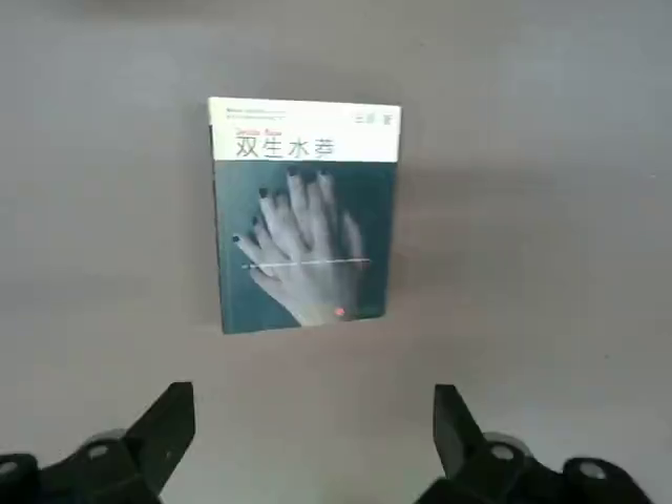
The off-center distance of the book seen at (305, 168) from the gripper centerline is 1.0 inches left.
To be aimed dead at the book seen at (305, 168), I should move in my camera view up.
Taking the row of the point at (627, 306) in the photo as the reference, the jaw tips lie below it.
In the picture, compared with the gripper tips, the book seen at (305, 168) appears higher.
